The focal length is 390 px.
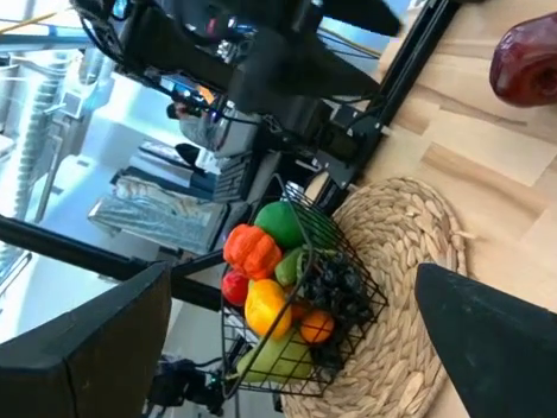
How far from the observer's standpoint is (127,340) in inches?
3.00

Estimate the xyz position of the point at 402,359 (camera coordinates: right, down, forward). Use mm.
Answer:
(128, 156, 403)

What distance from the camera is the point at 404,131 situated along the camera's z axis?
1.941 feet

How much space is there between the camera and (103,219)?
466.0 cm

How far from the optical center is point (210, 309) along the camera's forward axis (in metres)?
0.73

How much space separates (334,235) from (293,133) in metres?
0.17

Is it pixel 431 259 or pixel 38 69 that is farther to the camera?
pixel 38 69

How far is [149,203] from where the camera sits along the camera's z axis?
500.8cm

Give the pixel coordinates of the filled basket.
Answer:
(295, 305)

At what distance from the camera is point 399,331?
420 mm

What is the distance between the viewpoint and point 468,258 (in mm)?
389

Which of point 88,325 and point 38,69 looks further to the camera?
point 38,69

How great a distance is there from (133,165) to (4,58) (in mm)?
1882

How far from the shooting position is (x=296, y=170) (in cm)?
98.4

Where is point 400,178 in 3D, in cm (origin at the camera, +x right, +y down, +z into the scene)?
(16.7, -4.1, 53.4)

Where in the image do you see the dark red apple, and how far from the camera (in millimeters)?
(545, 57), 314 millimeters

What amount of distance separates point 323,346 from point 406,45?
497 millimetres

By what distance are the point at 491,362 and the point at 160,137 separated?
214.17 inches

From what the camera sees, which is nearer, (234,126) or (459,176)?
(459,176)
